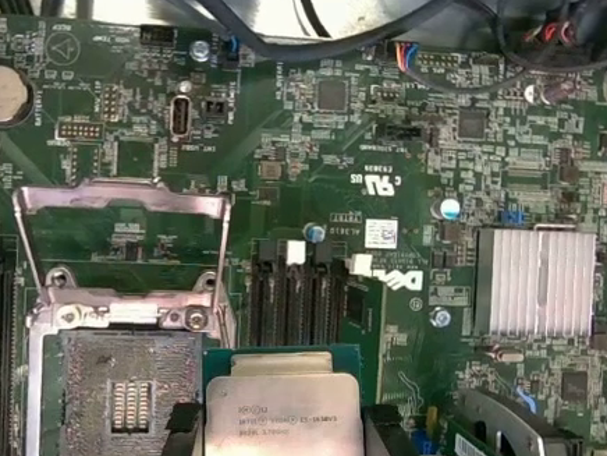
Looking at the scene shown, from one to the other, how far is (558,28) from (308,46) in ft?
0.327

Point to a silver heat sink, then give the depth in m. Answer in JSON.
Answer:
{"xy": [536, 279], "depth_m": 0.225}

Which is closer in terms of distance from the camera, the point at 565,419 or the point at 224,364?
the point at 224,364

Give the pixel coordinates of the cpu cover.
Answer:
(121, 193)

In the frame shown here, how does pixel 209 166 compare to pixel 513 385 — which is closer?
pixel 209 166

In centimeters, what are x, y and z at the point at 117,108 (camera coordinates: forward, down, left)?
(19.9, -4.5, 6.9)

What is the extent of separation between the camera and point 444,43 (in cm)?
23.7

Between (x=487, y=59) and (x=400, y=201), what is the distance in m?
0.068

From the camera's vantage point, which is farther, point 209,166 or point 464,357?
point 464,357

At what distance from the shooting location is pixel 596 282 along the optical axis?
24.3cm

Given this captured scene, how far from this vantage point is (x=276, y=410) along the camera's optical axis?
0.501 feet

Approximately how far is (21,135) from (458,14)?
0.601 feet

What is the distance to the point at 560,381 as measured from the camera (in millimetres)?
242

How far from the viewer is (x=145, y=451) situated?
20.5 cm

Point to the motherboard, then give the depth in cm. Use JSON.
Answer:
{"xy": [369, 122], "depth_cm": 21.9}

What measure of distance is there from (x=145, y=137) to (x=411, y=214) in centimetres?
10.8

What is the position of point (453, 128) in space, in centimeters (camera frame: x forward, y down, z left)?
(22.6, -4.0, -6.0)

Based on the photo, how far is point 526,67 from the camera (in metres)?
0.217

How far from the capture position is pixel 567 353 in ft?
0.794

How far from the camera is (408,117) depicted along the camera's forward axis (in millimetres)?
222
